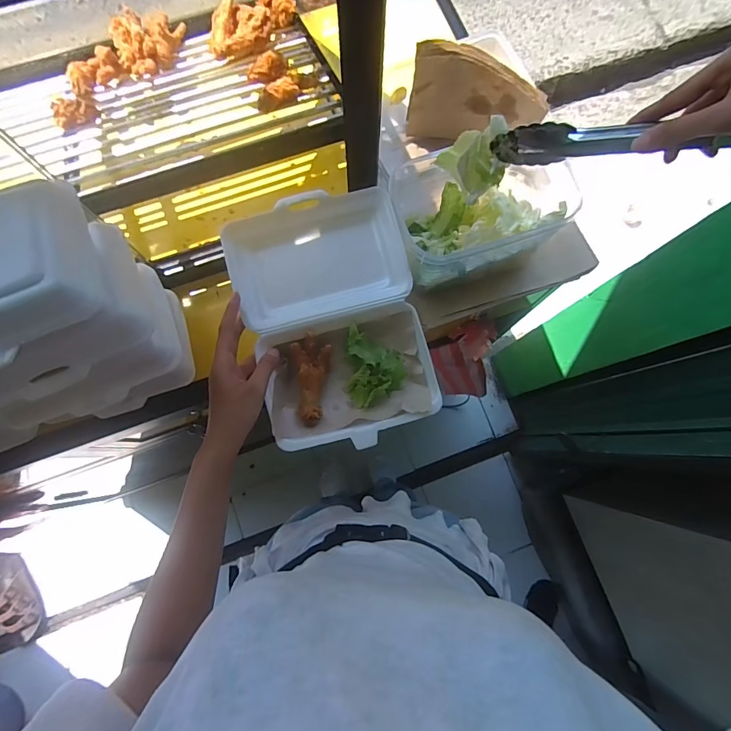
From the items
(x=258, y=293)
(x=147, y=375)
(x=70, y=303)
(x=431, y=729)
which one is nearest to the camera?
(x=431, y=729)

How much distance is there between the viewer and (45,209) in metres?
0.283

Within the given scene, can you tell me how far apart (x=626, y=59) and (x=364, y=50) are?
2031 mm

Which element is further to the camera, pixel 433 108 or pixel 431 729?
pixel 433 108

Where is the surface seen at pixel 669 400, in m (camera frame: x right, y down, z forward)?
(0.598, 0.069, 0.789)

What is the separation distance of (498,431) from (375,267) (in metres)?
1.054

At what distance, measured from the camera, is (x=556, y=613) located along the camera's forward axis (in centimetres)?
124.7

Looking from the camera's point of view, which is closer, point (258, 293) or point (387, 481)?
point (258, 293)

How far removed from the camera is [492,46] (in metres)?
0.550

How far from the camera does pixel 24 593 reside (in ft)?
3.939

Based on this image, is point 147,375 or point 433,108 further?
point 433,108

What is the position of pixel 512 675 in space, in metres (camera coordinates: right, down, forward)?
(0.070, 0.147, 0.190)

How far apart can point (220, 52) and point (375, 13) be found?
327 mm

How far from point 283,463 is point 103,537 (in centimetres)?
83.4

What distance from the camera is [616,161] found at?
1.533m

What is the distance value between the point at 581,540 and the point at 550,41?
193.1 centimetres

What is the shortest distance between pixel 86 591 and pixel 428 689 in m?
1.806

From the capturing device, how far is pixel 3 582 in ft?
3.915

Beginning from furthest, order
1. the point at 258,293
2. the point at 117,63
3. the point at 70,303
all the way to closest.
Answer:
the point at 117,63
the point at 258,293
the point at 70,303

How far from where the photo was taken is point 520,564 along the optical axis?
1.283m

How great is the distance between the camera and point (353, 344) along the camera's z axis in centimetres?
44.7

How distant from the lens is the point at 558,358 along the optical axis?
0.998 metres

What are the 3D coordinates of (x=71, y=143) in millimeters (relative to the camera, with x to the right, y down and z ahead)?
(-366, -277, 502)
